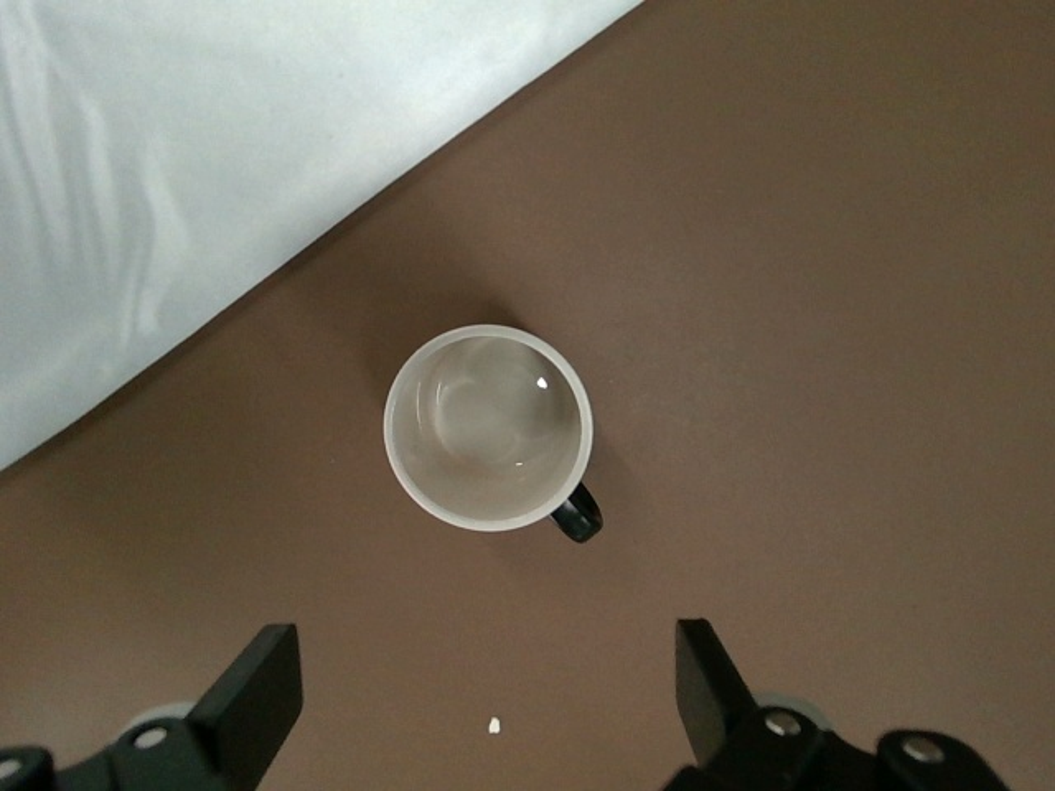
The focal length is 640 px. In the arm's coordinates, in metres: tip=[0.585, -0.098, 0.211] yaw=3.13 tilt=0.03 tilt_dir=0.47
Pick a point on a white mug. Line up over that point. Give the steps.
White mug: pixel (487, 429)
Going straight down, the gripper lands at: (520, 453)
Error right in the image: about -0.019 m
Error up in the image: about 0.014 m
Image right, in the arm's axes = (cos(yaw), sin(yaw)) = (cos(3.13), sin(3.13)) = (-1.000, 0.012)
Image up, in the arm's axes = (-sin(yaw), cos(yaw)) = (-0.012, -1.000)
Move = error right * image right + error up * image up = -0.019 * (-1.000, 0.012) + 0.014 * (-0.012, -1.000) = (0.019, -0.014) m
Target = tip + move = (0.585, -0.098) + (0.019, -0.014) = (0.604, -0.112) m
Distance to move = sqrt(0.019^2 + (-0.014)^2) = 0.024 m
Already lined up (within 0.02 m)? 0.024 >= 0.02, so no
